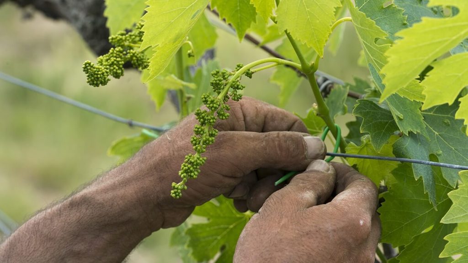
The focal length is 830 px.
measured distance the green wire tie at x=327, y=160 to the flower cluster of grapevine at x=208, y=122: 0.14 m
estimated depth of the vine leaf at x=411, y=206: 0.65 m
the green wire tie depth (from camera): 0.67 m
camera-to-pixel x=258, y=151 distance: 0.64 m
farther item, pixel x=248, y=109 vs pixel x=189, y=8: Pixel x=248, y=109
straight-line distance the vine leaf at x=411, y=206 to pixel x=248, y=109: 0.15 m
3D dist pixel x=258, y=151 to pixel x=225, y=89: 0.07 m
